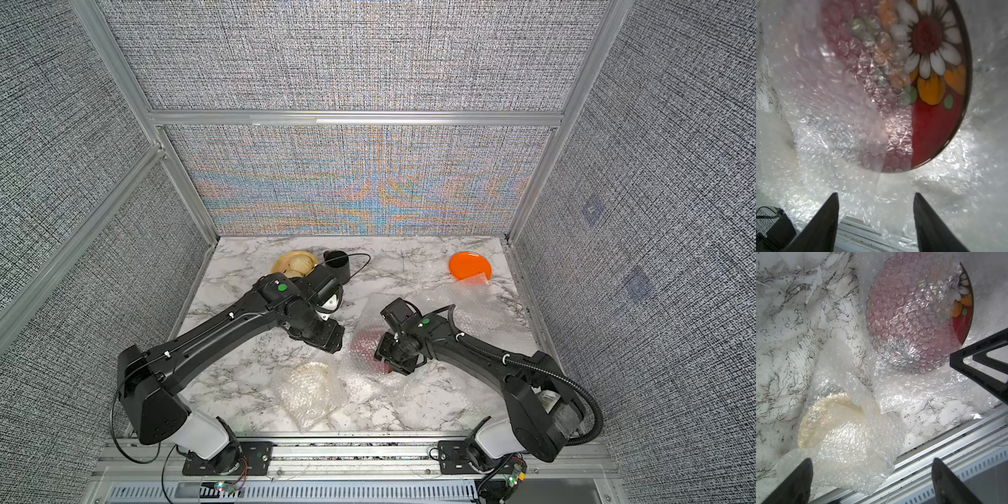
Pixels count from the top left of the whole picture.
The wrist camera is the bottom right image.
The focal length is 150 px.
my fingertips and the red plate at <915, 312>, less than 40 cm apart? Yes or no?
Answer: Yes
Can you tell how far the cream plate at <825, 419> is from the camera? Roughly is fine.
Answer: 23 cm
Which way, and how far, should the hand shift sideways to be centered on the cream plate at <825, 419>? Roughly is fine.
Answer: Left: 7 cm
